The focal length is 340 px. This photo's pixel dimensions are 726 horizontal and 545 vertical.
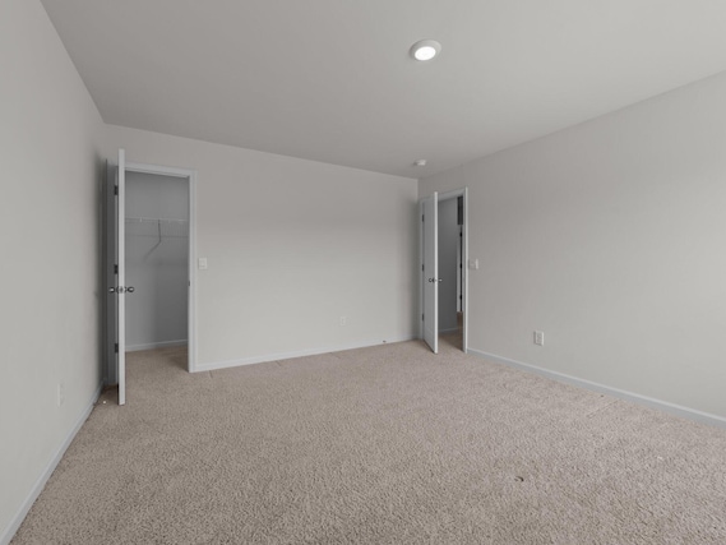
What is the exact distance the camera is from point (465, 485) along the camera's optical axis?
67.9 inches

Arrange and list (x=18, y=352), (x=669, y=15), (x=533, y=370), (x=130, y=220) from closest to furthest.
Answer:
(x=18, y=352), (x=669, y=15), (x=533, y=370), (x=130, y=220)

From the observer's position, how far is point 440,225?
5784 mm

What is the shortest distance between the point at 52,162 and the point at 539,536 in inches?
117

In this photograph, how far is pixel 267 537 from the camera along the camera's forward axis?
139 centimetres

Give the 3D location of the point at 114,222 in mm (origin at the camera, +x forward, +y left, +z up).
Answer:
(3173, 2314, 464)

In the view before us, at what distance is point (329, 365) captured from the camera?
380 centimetres

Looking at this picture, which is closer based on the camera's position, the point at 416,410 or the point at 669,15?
the point at 669,15

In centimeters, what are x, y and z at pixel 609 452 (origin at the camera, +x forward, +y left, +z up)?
(205, -147, -107)

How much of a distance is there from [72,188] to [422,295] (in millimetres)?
4020

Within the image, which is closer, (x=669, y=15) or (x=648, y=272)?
(x=669, y=15)

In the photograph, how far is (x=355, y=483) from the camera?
68.6 inches

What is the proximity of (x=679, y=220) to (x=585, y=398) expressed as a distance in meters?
1.56

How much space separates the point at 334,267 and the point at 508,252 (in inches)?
82.2

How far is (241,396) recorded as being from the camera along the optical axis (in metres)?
2.91

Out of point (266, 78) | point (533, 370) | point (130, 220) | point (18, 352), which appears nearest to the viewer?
point (18, 352)

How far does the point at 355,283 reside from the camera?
4.61 metres

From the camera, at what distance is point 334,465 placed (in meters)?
1.90

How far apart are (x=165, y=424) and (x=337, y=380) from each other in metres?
1.46

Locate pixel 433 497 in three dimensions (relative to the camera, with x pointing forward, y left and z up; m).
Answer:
(1.64, -0.33, -1.07)

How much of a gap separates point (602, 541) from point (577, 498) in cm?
27

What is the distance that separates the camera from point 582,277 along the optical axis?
312cm

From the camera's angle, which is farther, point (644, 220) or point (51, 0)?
point (644, 220)
